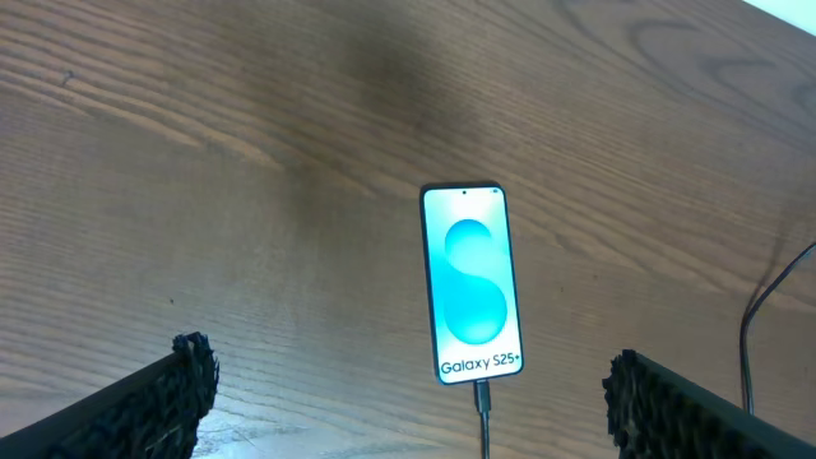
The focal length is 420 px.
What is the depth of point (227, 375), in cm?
29.0
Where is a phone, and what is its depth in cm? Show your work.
Position in the image: (463, 208)
Edge pixels: (462, 183), (480, 379)
Span in the image = √((480 − 462)² + (379 − 183)²) = 197 px
Physical span ≈ 15.9 cm
Distance from the camera = focal length × physical span / span in the image = 420 × 15.9 / 197 = 33.9 cm
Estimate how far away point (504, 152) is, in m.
0.371
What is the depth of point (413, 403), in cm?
32.1
